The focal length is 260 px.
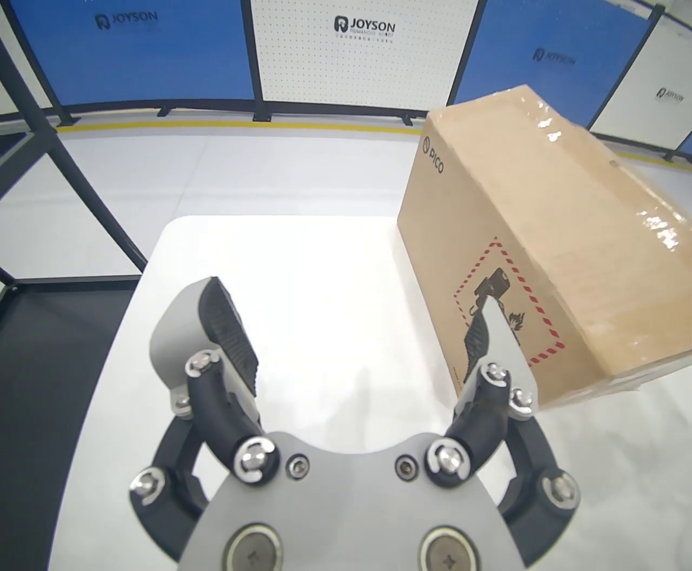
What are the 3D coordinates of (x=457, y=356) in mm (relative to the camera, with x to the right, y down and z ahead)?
(108, 73, 266)

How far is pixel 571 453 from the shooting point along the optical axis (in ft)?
0.798

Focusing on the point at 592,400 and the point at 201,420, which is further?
the point at 592,400

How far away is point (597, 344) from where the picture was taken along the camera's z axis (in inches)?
5.23

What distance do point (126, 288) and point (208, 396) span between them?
68.6cm

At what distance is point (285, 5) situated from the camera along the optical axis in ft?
4.810

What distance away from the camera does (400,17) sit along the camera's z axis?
1.599 meters

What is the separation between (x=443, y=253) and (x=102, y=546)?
0.392m

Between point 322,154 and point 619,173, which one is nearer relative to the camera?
point 619,173

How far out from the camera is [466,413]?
75 millimetres

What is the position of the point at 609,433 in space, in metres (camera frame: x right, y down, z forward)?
(0.279, 0.161, 0.255)

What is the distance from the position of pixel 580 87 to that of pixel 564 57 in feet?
1.200

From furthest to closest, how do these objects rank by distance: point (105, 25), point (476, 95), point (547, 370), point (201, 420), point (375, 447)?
point (476, 95), point (105, 25), point (375, 447), point (547, 370), point (201, 420)

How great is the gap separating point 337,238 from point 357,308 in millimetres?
122

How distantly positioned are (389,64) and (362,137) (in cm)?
53.6

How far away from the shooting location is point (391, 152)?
6.122ft

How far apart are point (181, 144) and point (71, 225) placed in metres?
0.845

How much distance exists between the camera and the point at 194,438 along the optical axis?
81mm

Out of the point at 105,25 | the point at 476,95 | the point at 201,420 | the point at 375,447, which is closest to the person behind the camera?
the point at 201,420

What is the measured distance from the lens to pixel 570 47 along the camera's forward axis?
1.795 meters

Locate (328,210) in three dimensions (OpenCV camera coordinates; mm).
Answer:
(-131, -416, 1425)

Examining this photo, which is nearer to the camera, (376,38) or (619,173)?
(619,173)

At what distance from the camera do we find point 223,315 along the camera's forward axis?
101 millimetres
